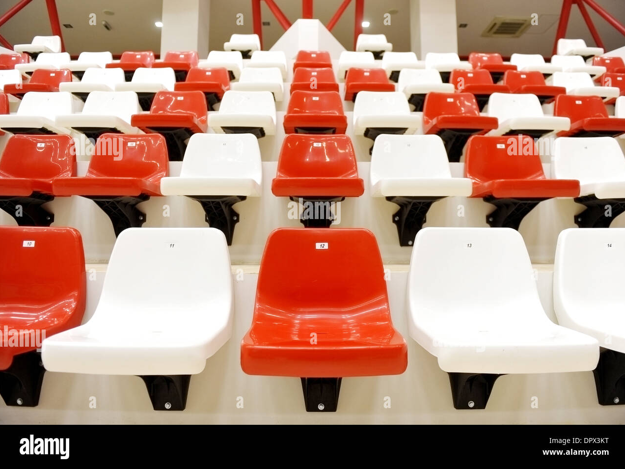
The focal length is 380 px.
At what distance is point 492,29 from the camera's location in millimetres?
6996

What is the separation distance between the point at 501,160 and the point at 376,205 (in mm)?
552

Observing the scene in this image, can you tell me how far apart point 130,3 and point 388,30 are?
15.1 ft

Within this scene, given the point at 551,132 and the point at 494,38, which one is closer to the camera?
the point at 551,132

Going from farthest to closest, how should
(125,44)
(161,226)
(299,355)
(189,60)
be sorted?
(125,44)
(189,60)
(161,226)
(299,355)

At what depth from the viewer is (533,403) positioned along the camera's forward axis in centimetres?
101

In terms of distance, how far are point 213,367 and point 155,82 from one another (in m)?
2.05

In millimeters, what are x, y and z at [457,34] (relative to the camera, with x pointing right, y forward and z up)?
(2787, 7288, 3831)

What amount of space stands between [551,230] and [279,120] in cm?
137

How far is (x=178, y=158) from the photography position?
188 cm

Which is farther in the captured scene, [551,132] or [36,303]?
[551,132]

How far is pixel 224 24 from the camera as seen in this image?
22.9ft

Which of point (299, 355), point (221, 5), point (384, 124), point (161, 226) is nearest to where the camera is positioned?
point (299, 355)

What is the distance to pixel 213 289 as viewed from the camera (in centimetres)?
103

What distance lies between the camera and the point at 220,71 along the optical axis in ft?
9.13

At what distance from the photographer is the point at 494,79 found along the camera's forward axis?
10.8ft

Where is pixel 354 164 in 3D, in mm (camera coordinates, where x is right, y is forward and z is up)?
(163, 1481, 271)

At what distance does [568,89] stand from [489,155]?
1879 millimetres

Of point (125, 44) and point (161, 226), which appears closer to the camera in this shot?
point (161, 226)

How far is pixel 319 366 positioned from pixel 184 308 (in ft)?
1.54

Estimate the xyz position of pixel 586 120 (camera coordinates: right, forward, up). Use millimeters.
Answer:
(1254, 1733, 522)

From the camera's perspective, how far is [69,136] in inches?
61.2

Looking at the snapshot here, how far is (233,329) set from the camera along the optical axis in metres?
1.02
